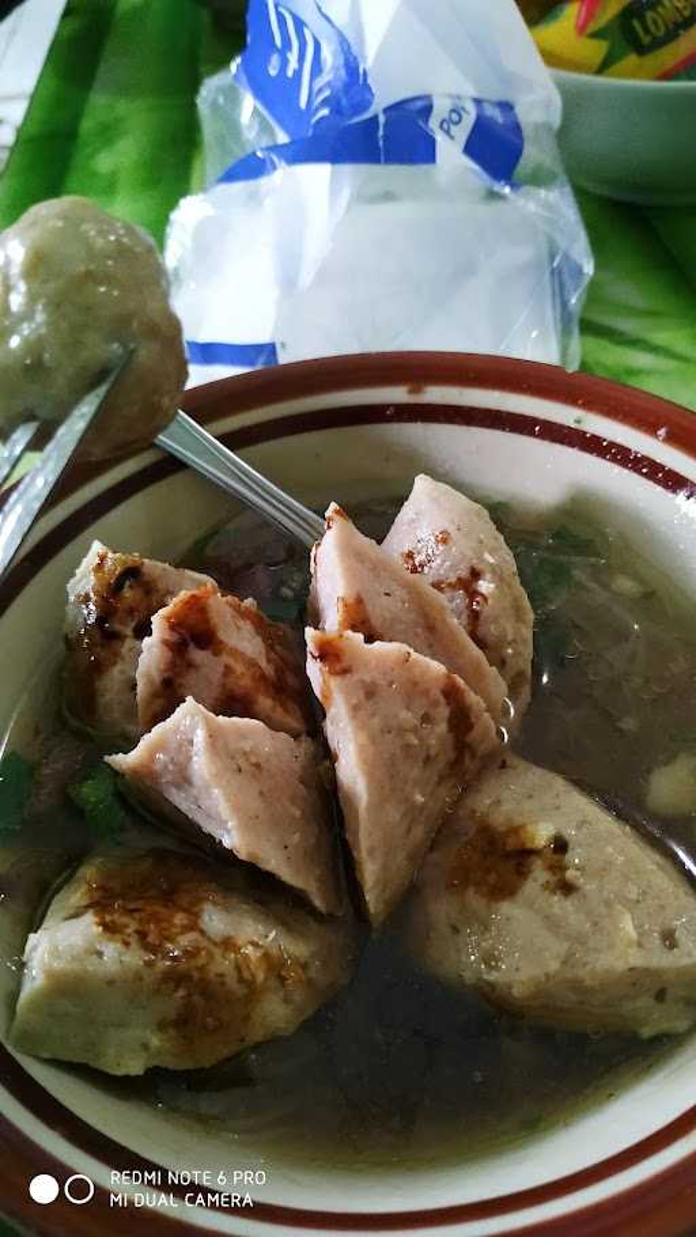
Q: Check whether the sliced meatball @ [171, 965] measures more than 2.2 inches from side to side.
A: Nope
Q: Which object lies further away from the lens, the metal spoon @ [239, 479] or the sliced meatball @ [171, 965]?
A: The metal spoon
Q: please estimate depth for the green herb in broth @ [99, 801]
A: Around 11.7 inches
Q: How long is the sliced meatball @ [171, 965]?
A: Around 2.0 inches
